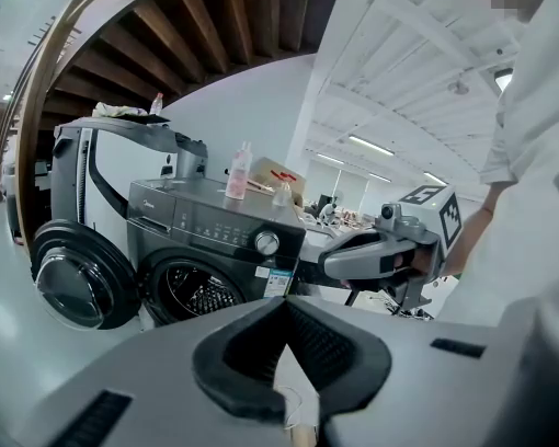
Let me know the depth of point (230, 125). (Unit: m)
approx. 1.580 m
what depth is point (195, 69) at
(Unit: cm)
approx. 114.7 cm
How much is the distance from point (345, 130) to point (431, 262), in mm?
approx. 4123 mm
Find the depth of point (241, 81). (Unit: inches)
approx. 56.0 in
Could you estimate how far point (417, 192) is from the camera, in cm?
approx. 18.9 cm
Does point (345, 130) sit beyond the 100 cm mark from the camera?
yes
